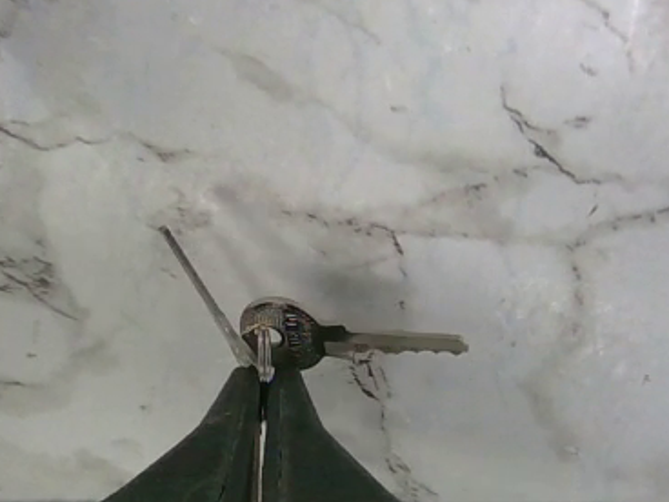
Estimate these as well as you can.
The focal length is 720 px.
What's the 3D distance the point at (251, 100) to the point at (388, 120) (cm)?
3.2
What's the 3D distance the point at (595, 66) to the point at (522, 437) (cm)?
9.1
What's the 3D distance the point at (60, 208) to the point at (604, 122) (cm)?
13.1
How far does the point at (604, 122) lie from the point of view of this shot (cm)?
16.0
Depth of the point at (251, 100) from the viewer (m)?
0.167
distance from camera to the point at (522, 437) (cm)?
18.3
